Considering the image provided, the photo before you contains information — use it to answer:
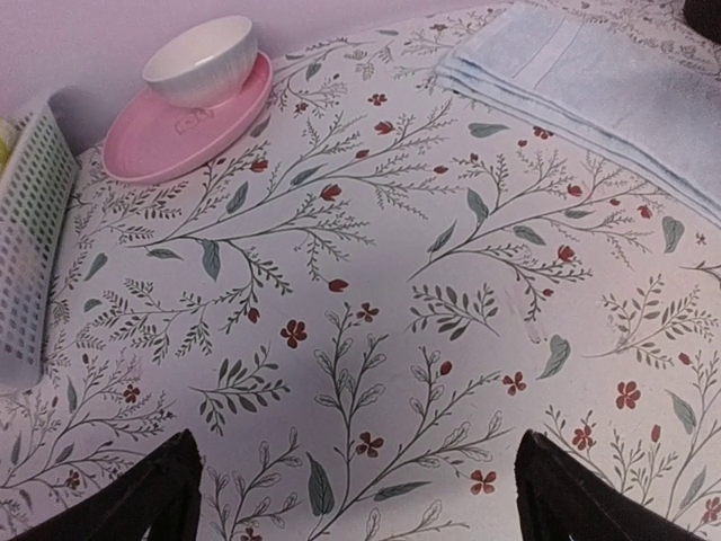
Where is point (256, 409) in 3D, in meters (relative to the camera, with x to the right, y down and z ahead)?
(-0.058, 0.083, 0.206)

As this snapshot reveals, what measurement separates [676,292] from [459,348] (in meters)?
0.150

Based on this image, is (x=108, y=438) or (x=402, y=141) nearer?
(x=108, y=438)

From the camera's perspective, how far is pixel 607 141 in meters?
0.248

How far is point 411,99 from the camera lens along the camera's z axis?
30.6 centimetres

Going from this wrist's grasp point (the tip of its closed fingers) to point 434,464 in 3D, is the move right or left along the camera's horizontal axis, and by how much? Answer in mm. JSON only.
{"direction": "right", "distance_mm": 39}

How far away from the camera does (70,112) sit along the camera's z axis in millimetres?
365

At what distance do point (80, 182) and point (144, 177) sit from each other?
165 mm

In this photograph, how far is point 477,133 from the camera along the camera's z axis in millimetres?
274

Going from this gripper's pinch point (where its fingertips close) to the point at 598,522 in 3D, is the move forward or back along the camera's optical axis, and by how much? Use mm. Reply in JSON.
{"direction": "back", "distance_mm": 42}

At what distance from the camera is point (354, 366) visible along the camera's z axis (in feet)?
0.683

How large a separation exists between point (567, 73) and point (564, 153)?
0.376 ft

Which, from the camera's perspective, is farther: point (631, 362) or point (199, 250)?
point (199, 250)

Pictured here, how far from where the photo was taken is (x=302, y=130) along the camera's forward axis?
31.2cm

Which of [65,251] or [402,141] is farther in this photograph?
[65,251]

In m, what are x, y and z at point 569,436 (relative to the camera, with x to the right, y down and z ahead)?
(0.111, 0.089, 0.166)

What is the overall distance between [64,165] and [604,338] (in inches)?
20.20

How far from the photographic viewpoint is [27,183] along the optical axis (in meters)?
0.259

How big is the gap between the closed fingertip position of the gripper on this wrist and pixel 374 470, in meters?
0.101

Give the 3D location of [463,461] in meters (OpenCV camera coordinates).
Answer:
(0.054, 0.100, 0.172)

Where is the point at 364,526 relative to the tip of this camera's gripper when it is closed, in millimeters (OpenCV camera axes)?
(3, 82, 71)

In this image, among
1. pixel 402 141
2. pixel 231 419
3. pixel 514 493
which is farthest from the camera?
pixel 402 141

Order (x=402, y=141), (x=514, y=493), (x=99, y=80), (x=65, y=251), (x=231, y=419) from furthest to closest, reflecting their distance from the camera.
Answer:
(x=99, y=80) > (x=65, y=251) > (x=402, y=141) > (x=231, y=419) > (x=514, y=493)

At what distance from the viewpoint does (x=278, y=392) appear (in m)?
0.209

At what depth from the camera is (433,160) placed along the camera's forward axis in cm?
26.8

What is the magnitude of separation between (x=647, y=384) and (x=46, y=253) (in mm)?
479

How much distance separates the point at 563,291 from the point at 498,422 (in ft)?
0.280
